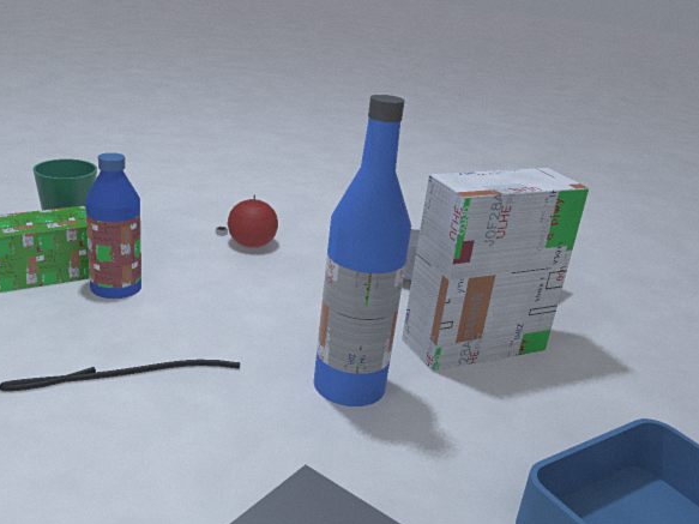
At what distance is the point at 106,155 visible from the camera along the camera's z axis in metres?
0.812

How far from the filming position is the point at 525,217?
2.465ft

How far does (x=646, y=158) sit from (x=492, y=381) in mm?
1127

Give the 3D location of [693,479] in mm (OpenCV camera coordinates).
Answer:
(301, 190, 642)

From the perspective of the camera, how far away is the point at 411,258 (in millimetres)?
1047

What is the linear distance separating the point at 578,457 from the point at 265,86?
1582 mm

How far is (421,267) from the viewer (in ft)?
2.593

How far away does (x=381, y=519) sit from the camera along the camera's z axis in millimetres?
495

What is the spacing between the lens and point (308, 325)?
2.790ft

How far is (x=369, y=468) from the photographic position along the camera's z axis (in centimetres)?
63.9

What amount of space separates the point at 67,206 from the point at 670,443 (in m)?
0.752

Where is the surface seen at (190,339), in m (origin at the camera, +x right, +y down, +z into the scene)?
(-0.179, 0.087, 0.793)

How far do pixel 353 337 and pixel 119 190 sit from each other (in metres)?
0.334

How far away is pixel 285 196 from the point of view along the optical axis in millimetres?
1234

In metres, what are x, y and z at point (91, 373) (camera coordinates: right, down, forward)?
(-0.258, 0.112, 0.705)

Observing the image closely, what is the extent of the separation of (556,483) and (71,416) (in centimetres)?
43.8

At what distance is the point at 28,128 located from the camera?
1.424 m
